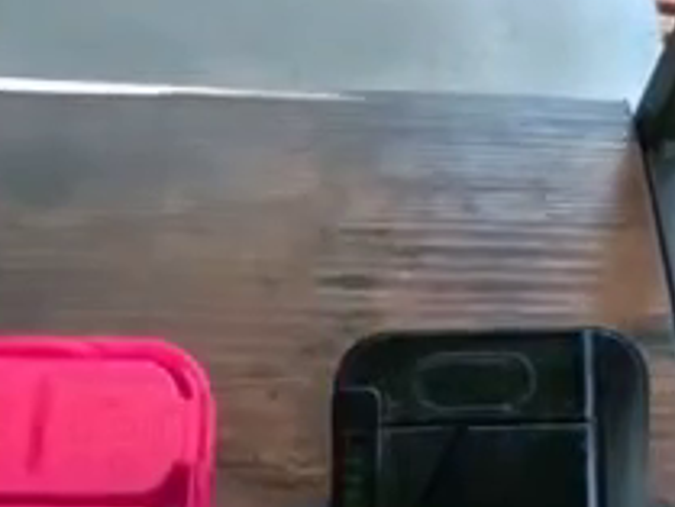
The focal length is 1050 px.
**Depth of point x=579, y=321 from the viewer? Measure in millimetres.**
Around 256 millimetres.

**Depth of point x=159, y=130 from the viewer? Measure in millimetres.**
Around 277 millimetres.

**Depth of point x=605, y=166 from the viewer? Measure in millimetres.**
Around 281 millimetres.

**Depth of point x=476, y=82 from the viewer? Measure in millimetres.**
Around 1518 millimetres.

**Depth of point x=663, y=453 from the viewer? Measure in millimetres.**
Around 237 millimetres.

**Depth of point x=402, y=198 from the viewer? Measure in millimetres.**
Around 272 millimetres.

